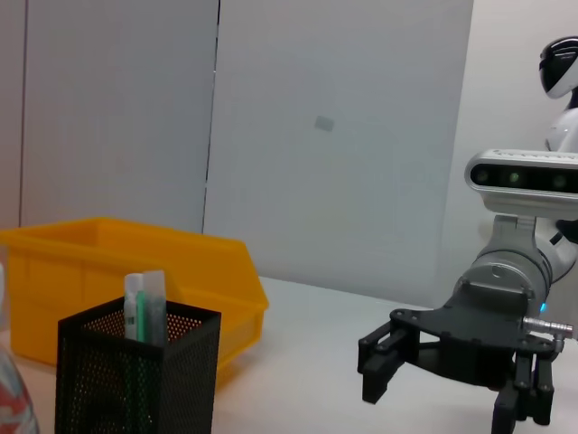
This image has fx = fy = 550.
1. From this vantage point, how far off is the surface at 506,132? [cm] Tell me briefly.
The camera is separated from the surface at 506,132 by 256.6 centimetres.
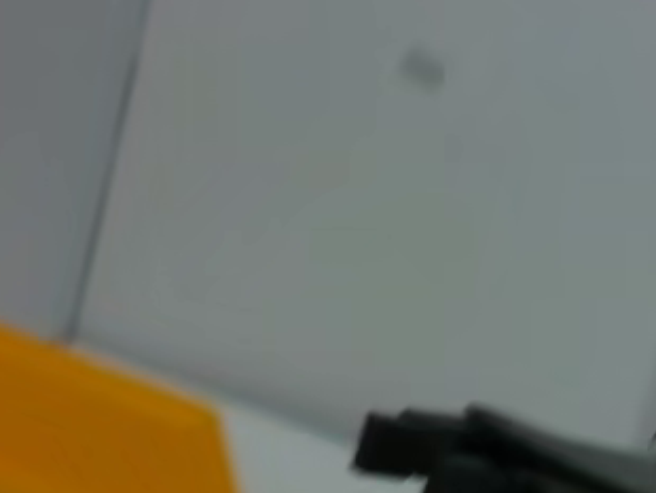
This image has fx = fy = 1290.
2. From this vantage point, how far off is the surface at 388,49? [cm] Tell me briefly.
The camera is separated from the surface at 388,49 by 87.2 centimetres.
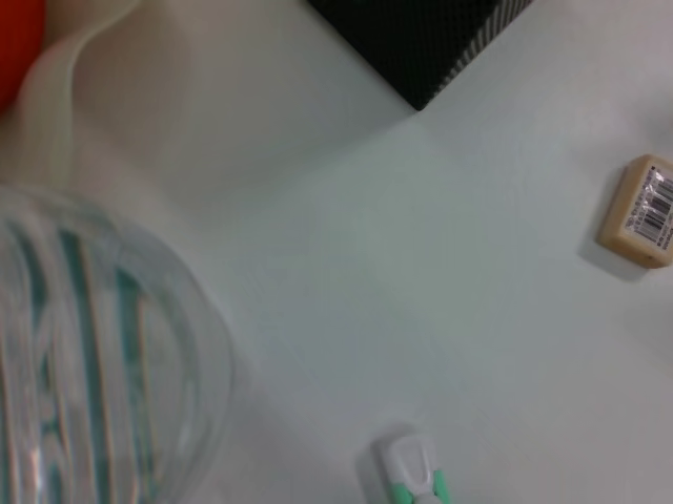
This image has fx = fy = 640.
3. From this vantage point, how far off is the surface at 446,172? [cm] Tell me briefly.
The camera is separated from the surface at 446,172 by 22.3 centimetres.
